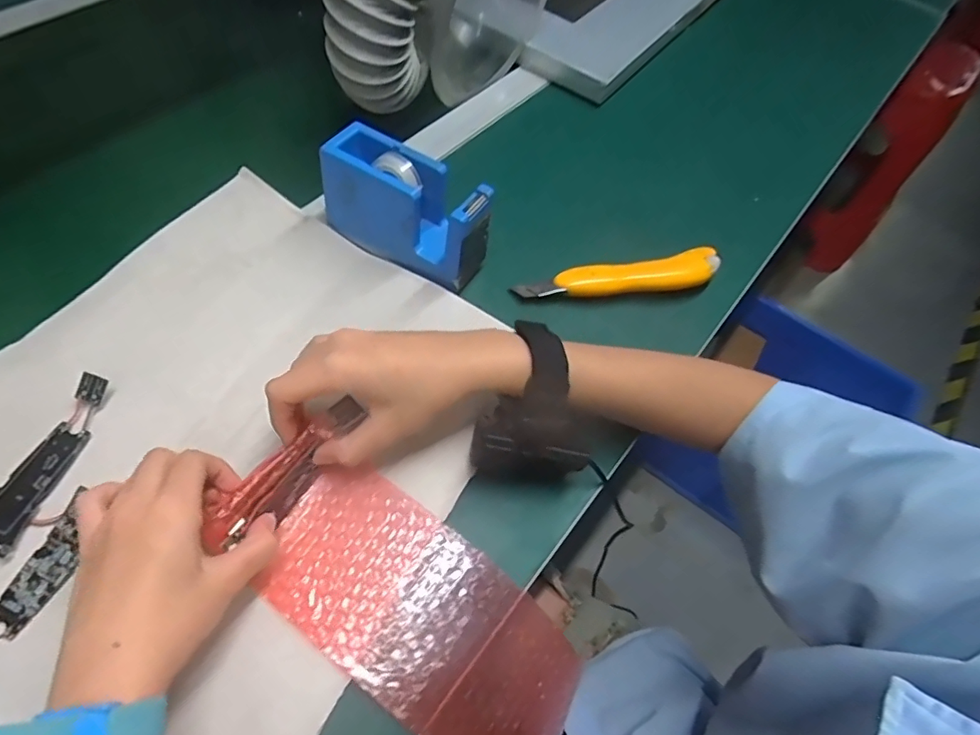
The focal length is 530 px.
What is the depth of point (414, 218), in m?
0.39
